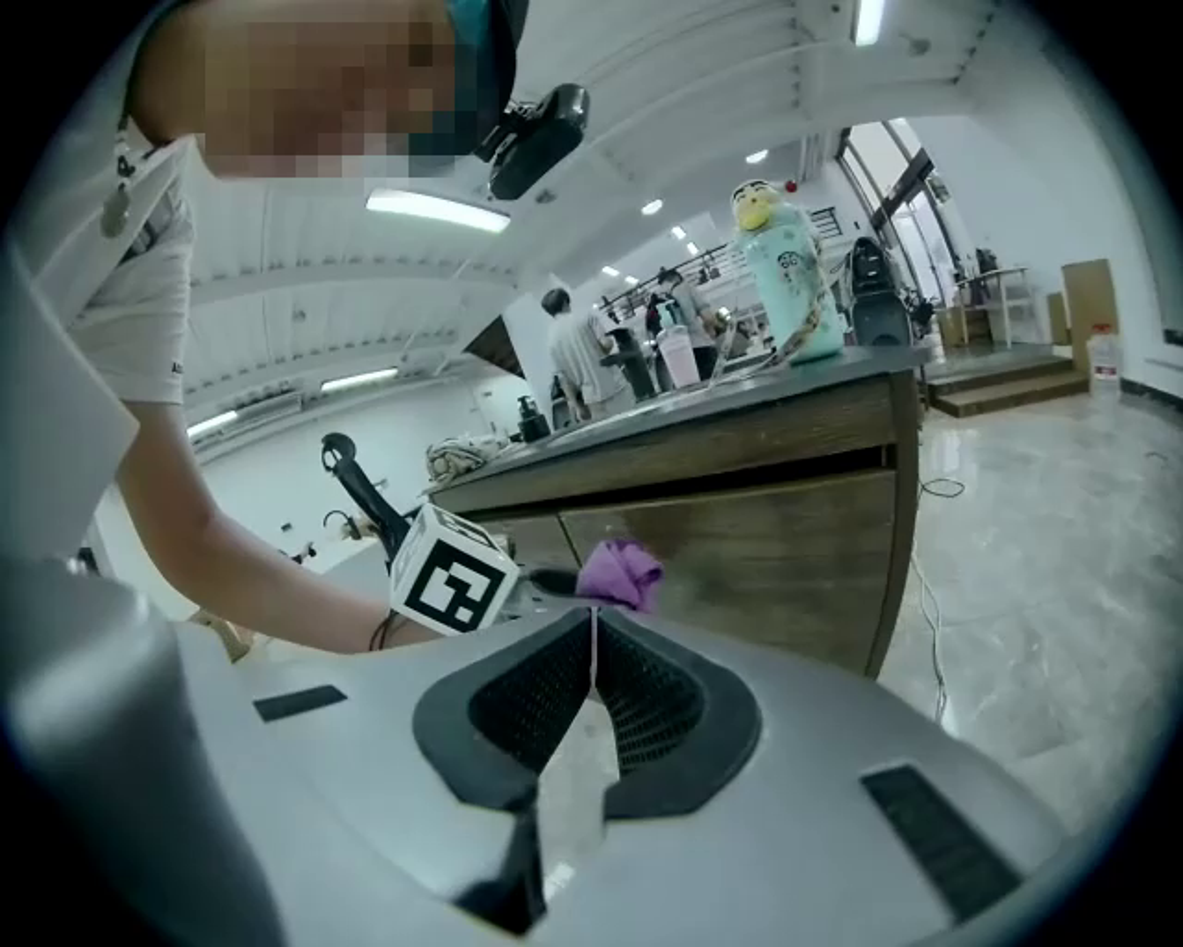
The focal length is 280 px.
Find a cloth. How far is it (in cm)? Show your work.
Position in the image: (621, 574)
Edge pixels: (584, 563), (658, 581)
Span in pixels = sqrt((658 - 584)^2 + (581 - 563)^2) = 76 px
Actual span ≈ 7.0 cm
Depth = focal length * actual span / span in pixels = 280 * 7.0 / 76 = 25.8 cm
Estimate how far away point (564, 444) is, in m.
0.31
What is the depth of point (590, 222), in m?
2.52
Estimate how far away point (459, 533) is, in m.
0.17
